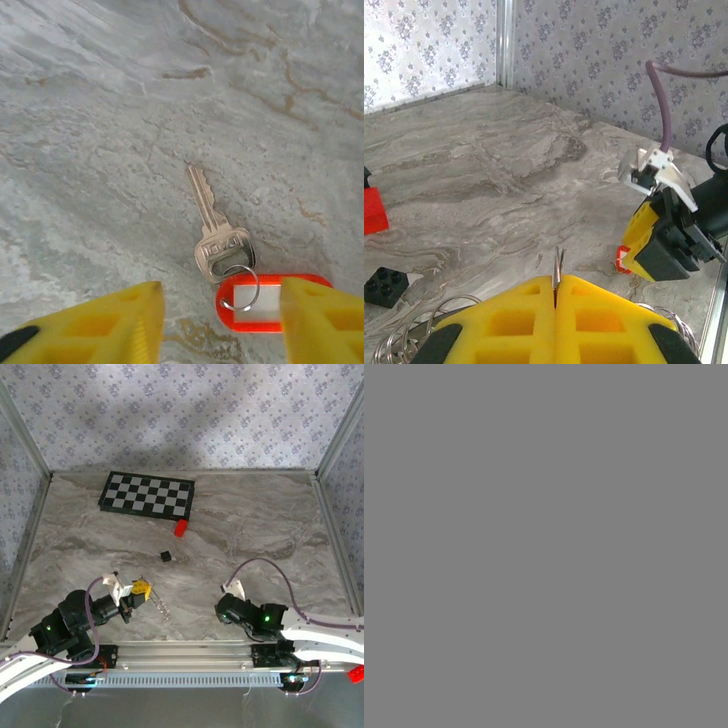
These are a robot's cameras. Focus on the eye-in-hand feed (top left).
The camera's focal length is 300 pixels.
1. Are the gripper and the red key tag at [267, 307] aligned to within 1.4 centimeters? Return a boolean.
false
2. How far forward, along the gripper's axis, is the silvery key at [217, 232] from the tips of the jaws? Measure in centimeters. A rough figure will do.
4 centimeters
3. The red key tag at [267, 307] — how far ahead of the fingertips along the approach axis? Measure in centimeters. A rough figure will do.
2 centimeters
